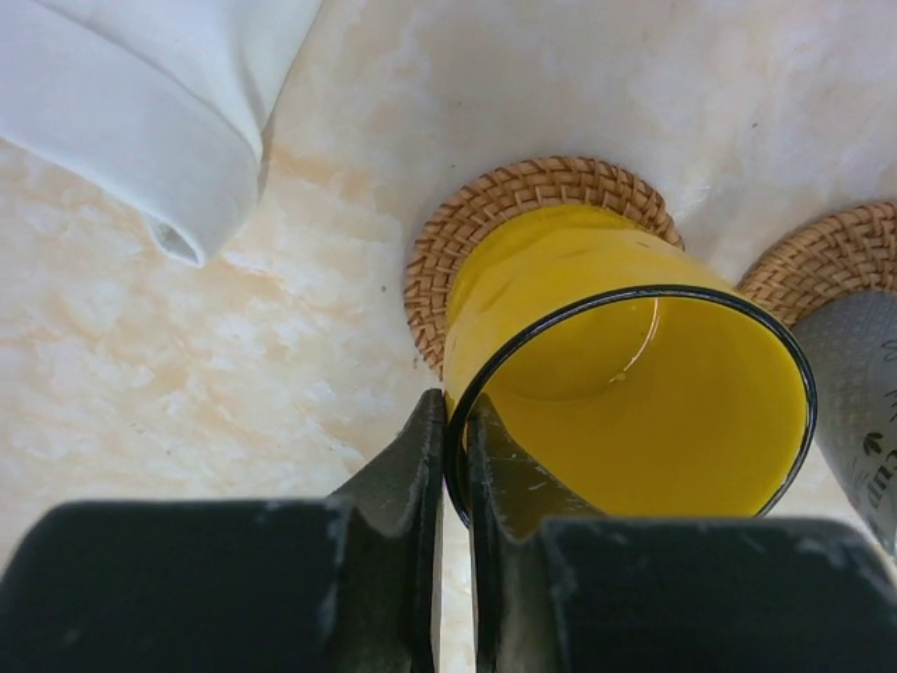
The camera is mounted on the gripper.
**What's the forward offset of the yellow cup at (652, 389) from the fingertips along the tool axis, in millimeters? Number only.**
28

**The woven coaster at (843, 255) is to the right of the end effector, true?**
yes

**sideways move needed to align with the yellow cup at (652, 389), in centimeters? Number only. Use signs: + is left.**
-6.8

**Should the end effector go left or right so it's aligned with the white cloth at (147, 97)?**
left

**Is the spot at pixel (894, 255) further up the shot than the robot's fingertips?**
yes

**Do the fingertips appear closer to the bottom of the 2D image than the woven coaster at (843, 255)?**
yes

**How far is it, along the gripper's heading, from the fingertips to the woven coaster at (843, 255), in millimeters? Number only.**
70

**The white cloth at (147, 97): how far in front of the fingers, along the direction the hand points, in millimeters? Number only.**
73

